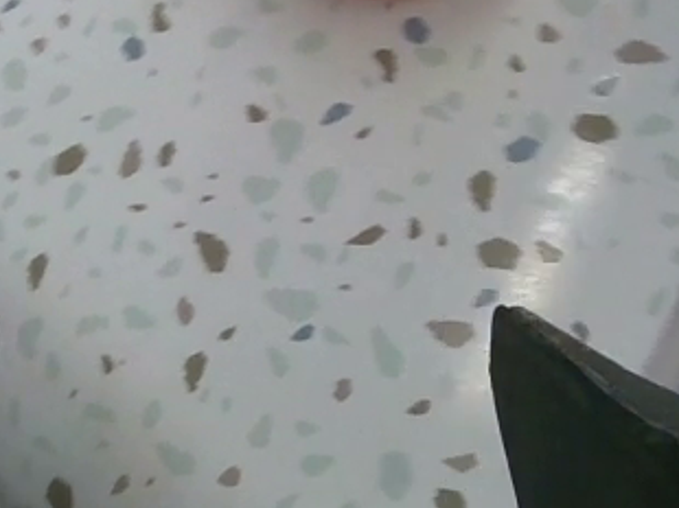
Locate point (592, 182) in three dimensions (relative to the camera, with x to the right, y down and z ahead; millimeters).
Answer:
(111, -32, 384)

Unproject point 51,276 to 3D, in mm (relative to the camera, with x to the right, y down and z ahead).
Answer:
(-152, 12, 444)

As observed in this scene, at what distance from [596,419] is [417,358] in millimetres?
287

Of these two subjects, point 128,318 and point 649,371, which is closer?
point 649,371

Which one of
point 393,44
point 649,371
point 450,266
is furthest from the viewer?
point 393,44

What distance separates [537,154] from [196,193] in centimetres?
16.9

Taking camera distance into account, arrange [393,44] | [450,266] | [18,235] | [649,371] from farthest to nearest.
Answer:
1. [18,235]
2. [393,44]
3. [450,266]
4. [649,371]

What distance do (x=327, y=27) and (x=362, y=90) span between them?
41 millimetres

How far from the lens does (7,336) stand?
443 mm

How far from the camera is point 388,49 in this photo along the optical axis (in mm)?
422

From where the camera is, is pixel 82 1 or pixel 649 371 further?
pixel 82 1

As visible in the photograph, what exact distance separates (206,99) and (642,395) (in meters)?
0.367

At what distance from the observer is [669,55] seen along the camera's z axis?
0.387 m

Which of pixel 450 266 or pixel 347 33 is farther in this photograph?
pixel 347 33

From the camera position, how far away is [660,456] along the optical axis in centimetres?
8.7

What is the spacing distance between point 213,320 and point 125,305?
0.161ft

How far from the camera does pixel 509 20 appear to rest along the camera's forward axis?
1.343 ft

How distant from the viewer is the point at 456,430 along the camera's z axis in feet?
1.239

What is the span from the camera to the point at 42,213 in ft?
1.488

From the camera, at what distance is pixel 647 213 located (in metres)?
0.376

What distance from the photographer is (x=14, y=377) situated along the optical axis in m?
0.438

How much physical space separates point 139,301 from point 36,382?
6.9 cm

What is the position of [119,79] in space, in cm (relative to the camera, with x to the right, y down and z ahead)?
(-12.2, -9.6, 45.9)
